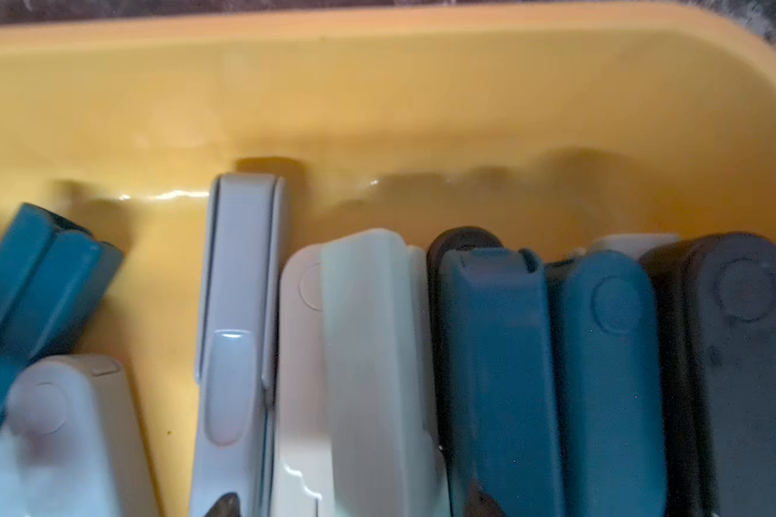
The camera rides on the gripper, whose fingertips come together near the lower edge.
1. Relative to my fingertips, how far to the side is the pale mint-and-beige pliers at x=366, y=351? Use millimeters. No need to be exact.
right 4 millimeters
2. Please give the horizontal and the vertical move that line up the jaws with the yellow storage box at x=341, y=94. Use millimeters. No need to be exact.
left 4 millimeters; up 82 millimeters
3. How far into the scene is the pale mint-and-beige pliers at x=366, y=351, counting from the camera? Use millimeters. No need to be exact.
120 millimeters
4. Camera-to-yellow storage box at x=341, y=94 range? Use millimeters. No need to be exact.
130 millimeters
